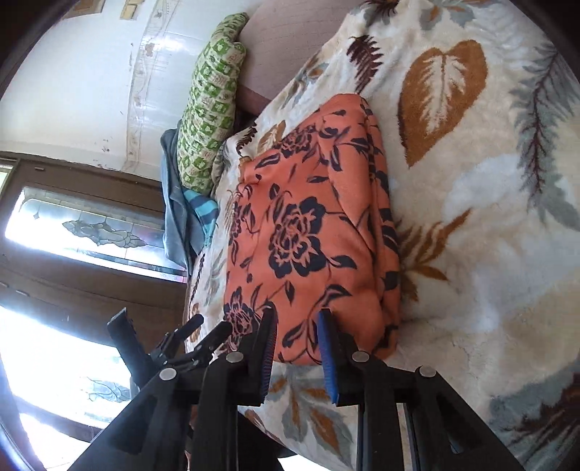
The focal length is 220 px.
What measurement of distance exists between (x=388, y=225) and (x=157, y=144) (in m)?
1.341

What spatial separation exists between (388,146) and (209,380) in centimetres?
21.8

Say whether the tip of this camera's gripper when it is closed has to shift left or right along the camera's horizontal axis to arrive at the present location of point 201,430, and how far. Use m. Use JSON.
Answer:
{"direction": "left", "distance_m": 0.026}

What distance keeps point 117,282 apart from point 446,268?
129.6 cm

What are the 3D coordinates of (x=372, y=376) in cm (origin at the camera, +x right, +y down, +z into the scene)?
(2.7, 4.2, 6.5)

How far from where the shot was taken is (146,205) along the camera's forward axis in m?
1.105

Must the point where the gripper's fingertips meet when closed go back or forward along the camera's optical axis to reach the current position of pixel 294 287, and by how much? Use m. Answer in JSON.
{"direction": "forward", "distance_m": 0.045}

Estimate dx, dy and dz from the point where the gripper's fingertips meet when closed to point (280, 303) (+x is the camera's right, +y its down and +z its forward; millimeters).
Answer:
(-13, 3, 52)

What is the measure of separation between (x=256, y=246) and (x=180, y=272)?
43.30 inches

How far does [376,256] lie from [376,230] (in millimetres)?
18

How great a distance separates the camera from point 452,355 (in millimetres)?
96

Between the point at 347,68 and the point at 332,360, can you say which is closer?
the point at 332,360

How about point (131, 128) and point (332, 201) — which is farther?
point (131, 128)

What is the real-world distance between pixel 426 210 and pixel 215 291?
43.9 centimetres

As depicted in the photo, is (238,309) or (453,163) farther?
(238,309)

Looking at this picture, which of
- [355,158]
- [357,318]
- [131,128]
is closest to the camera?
[357,318]

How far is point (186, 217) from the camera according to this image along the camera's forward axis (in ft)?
2.238

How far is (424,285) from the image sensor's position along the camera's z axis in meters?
0.126

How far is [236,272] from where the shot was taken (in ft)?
0.882

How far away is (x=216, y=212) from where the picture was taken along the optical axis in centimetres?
62.6

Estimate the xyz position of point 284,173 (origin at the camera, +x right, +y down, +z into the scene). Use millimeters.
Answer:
(-11, -93, 242)

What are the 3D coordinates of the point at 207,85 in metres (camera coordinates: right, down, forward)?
(-0.220, -0.430, 0.411)

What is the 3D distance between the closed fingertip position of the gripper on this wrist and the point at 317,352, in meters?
0.034

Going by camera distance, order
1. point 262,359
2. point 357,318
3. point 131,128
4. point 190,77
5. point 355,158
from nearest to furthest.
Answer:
point 262,359 < point 357,318 < point 355,158 < point 190,77 < point 131,128

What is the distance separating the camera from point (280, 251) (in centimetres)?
19.7

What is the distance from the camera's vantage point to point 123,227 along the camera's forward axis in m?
0.993

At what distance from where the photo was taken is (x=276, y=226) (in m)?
0.215
